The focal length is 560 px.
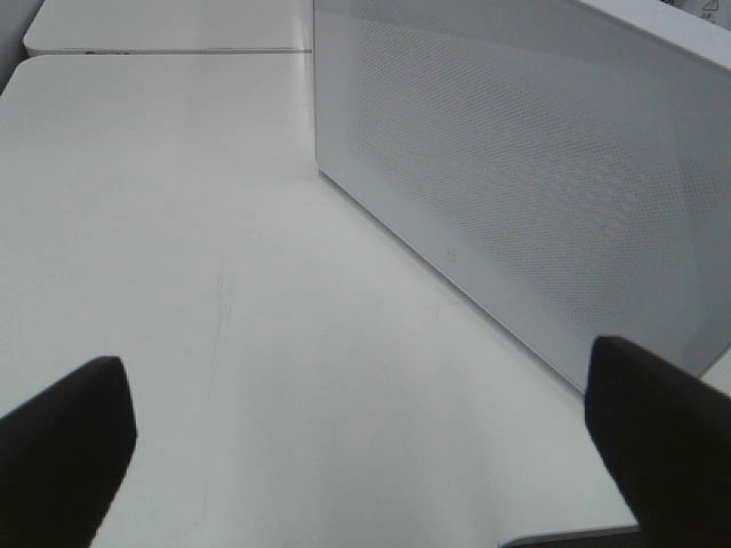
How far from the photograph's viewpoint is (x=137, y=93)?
2.122 feet

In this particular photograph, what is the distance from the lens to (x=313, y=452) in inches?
14.63

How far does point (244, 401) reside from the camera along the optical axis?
39.5 cm

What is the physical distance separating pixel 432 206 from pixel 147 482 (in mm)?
273

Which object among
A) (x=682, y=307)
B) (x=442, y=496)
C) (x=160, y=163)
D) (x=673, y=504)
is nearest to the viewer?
(x=673, y=504)

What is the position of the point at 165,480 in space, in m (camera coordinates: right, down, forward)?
(-0.125, 0.146, 0.358)

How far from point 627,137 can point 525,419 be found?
0.20m

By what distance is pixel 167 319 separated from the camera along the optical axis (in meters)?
0.44

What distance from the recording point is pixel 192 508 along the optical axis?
0.35m

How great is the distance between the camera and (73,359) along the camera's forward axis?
0.41m

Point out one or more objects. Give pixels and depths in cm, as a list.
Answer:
- perforated white panel [514, 171]: 35.4 cm

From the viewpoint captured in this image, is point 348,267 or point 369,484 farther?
point 348,267

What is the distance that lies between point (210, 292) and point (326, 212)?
13.0cm

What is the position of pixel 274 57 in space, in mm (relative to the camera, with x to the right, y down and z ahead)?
(-110, -239, 706)

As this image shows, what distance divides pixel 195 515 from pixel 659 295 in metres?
0.30

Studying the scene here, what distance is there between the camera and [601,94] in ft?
0.94

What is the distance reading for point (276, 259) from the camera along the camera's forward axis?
0.48m

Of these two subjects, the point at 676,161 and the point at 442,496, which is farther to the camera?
the point at 442,496
